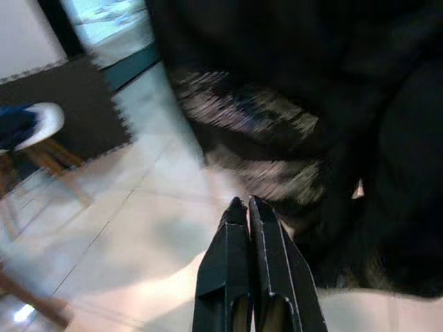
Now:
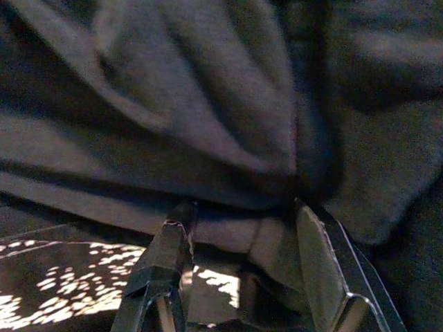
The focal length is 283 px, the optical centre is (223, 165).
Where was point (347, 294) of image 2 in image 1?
on the gripper
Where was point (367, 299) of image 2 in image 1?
on the gripper
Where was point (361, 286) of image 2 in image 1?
on the gripper
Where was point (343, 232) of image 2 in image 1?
on the gripper
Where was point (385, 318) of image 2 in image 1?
on the gripper
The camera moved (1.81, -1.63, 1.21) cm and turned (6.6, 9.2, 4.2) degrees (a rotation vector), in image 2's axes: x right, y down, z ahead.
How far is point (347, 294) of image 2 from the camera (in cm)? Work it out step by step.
In image 1: it moves with the camera, so can't triangulate
Depth by eye ≈ 6.4 cm
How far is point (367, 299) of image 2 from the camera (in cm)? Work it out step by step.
In image 1: it moves with the camera, so can't triangulate
Depth by eye ≈ 6.2 cm
